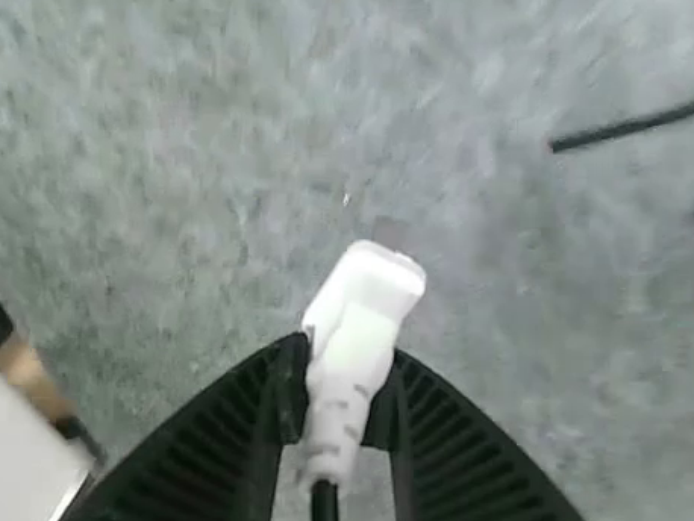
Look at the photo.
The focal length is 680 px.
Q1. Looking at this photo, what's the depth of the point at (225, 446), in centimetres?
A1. 9.9 cm.

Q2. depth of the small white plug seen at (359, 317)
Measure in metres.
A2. 0.122 m.

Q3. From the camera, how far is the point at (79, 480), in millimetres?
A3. 226 mm.

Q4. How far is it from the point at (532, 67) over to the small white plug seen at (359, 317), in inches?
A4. 3.5 in.

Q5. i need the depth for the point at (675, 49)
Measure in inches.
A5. 6.5 in.

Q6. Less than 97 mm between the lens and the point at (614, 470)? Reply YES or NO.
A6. NO.

